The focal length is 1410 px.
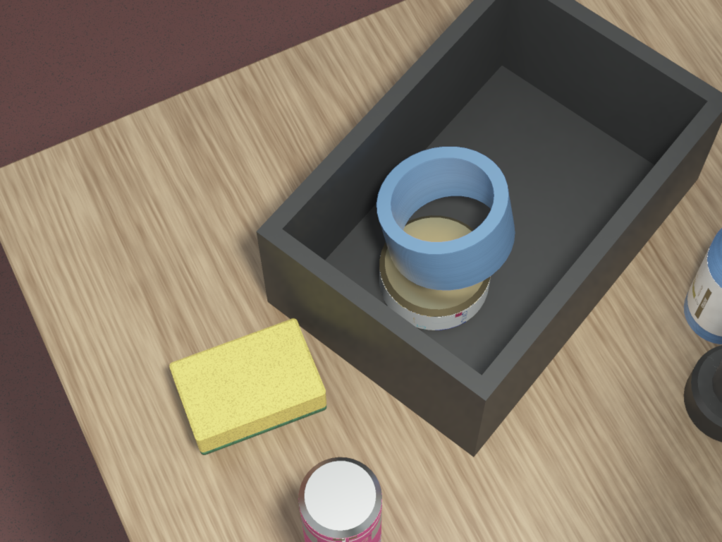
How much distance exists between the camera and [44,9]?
80.69 inches

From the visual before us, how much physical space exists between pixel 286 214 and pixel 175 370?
0.145 metres

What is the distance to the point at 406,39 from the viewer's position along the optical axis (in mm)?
1201

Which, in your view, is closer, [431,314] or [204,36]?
[431,314]

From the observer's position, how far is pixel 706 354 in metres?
1.041

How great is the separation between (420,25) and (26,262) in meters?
0.385

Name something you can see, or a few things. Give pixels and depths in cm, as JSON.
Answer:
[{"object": "can", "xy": [340, 502], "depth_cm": 89.0}]

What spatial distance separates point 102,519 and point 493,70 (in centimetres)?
83.9

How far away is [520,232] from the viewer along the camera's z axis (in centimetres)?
111.8

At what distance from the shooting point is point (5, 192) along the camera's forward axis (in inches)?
44.87

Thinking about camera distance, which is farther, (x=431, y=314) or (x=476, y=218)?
(x=476, y=218)

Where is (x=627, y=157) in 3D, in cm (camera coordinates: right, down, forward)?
(21.6, -9.2, 114.6)

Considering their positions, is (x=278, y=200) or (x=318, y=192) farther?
(x=278, y=200)

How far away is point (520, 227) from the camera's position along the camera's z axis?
1.120m

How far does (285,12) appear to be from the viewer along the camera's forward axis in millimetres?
2045

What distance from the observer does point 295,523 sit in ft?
3.351

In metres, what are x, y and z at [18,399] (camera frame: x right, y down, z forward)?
(-0.434, 0.162, 1.792)

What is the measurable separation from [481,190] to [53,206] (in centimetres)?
34.5
